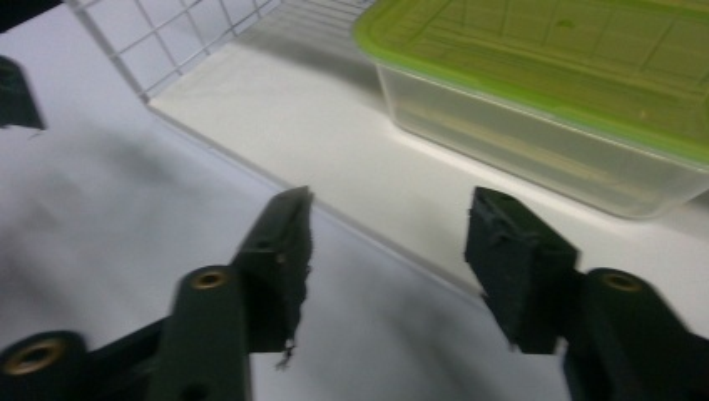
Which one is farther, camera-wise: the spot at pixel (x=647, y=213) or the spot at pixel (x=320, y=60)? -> the spot at pixel (x=320, y=60)
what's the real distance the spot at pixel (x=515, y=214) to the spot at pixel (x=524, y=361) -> 8 cm
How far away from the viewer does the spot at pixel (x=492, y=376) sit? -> 13 cm
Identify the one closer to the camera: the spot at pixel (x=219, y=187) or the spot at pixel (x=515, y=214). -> the spot at pixel (x=515, y=214)
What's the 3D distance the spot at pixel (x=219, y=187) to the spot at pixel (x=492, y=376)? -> 16 cm
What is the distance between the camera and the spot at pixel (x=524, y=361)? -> 13 cm
